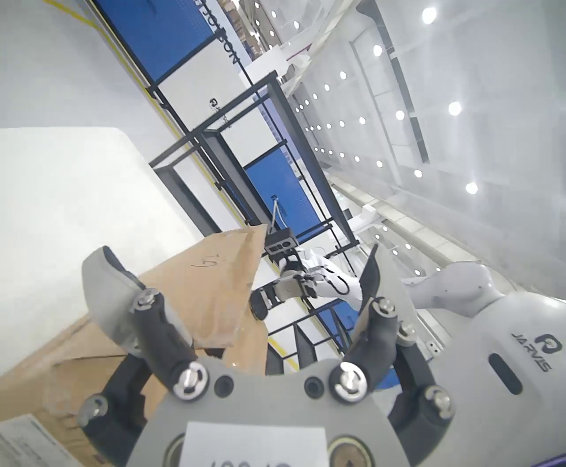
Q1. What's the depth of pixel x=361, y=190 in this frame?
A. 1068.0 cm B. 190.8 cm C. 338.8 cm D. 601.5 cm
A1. D

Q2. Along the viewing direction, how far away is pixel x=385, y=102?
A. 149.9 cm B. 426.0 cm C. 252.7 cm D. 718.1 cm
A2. B

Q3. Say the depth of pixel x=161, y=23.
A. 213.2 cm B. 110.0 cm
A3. A

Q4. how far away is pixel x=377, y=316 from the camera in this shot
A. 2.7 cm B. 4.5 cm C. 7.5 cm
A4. C

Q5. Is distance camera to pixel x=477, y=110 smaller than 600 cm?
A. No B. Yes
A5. B

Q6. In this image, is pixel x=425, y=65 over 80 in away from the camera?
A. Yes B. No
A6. A

